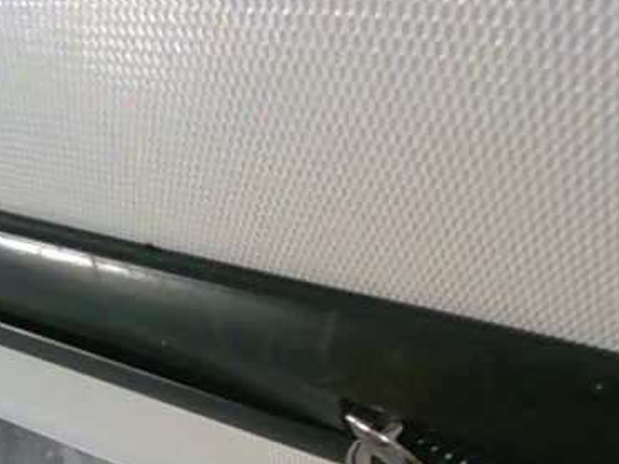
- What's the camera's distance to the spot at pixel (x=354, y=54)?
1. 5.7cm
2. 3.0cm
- 1
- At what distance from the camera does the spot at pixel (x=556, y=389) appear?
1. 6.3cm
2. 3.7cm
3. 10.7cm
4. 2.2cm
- 1
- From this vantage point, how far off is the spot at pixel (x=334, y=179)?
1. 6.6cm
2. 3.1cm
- 1
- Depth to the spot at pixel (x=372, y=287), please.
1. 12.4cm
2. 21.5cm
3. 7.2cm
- 3
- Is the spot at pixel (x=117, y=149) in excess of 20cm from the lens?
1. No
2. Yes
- 1
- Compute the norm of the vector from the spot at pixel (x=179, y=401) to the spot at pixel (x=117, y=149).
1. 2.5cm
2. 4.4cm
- 2
